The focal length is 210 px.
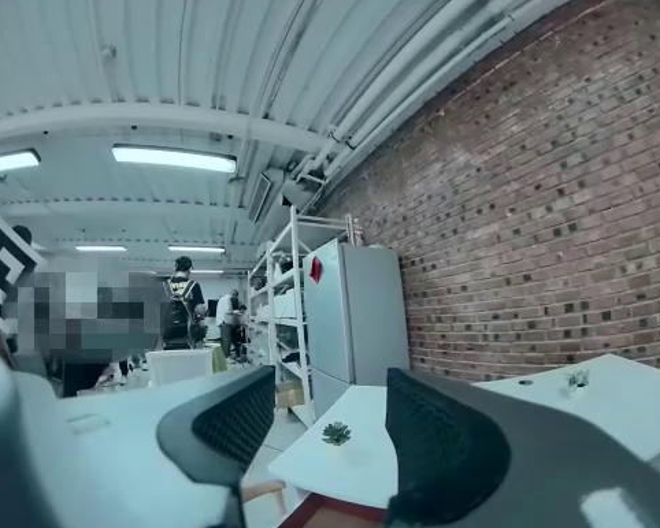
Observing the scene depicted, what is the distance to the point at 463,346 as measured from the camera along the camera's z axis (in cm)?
101.7

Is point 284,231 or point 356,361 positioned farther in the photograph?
point 284,231

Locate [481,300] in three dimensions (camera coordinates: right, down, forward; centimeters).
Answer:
(80.2, 19.2, 95.1)

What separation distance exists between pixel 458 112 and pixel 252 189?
256.3 cm

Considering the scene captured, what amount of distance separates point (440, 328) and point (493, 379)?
0.42m

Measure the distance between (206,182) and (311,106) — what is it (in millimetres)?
1737

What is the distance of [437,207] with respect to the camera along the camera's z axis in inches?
46.77

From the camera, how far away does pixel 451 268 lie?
1.11 metres

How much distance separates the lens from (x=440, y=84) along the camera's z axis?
1029 millimetres

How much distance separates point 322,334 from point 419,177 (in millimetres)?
1229

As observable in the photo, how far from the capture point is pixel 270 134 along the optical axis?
162.8 cm

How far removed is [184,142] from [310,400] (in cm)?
262.8

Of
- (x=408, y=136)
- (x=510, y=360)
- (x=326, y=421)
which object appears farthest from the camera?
(x=408, y=136)

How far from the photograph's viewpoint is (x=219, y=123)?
1397mm

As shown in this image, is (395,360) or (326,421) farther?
(395,360)

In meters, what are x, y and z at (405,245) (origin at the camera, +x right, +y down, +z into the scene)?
(0.537, -0.131, 1.415)

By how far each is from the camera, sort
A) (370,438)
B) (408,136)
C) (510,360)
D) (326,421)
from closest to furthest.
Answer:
1. (370,438)
2. (326,421)
3. (510,360)
4. (408,136)

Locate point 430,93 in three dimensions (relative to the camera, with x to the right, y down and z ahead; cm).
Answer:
(69.9, -118.3, 111.4)

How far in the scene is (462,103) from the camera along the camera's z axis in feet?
3.14

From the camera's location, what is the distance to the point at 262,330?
2.47 meters

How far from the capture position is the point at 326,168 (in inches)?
76.08

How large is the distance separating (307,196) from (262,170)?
65.0 centimetres
